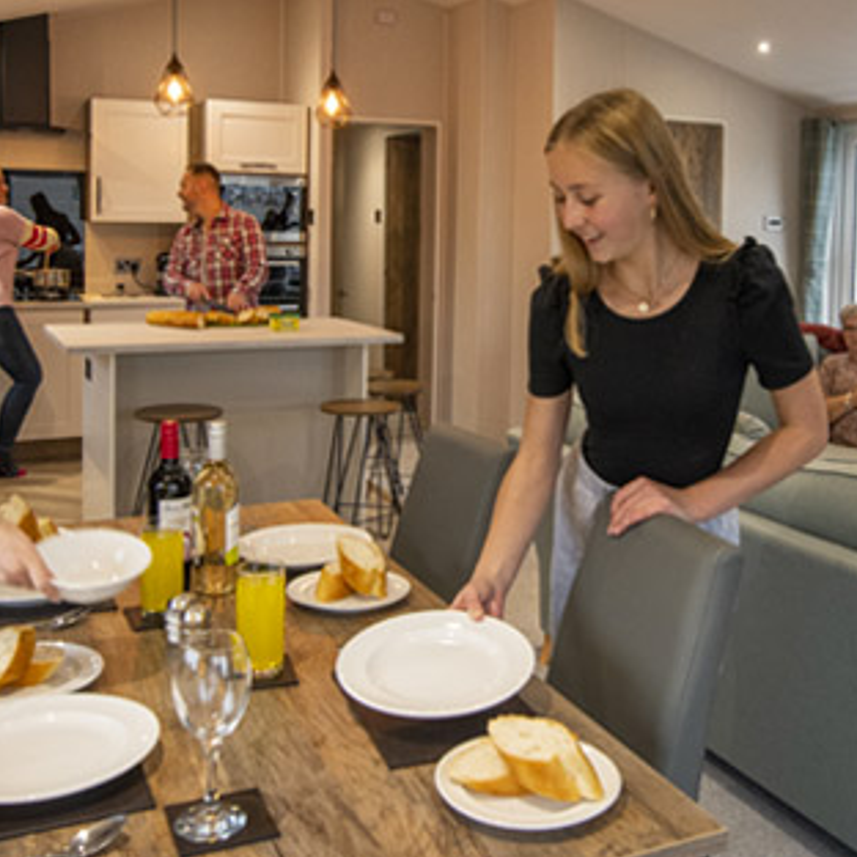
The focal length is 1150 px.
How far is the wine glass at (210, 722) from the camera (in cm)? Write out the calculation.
Edges: (210, 627), (210, 847)
True size: about 23.6 cm
Size in pixels = 847 - 627 = 220 px
Distance = focal length * true size / size in pixels = 1150 * 23.6 / 220 = 123.4 cm
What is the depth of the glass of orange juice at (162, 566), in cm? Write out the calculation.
Edges: (163, 529), (161, 615)
True size: about 14.0 cm
Size in pixels = sqrt((163 - 161)^2 + (615 - 529)^2) = 86 px
Distance = focal length * true size / size in pixels = 1150 * 14.0 / 86 = 187.2 cm
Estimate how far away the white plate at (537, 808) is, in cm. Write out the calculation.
Edges: (432, 781), (623, 792)
True size: about 20.6 cm
Size in pixels = sqrt((623 - 432)^2 + (792 - 781)^2) = 191 px
Distance = focal length * true size / size in pixels = 1150 * 20.6 / 191 = 124.0 cm
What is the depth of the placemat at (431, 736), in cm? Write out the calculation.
Edges: (354, 718), (535, 710)
True size: about 23.0 cm
Size in pixels = sqrt((535 - 354)^2 + (718 - 710)^2) = 181 px
Distance = focal length * true size / size in pixels = 1150 * 23.0 / 181 = 146.1 cm
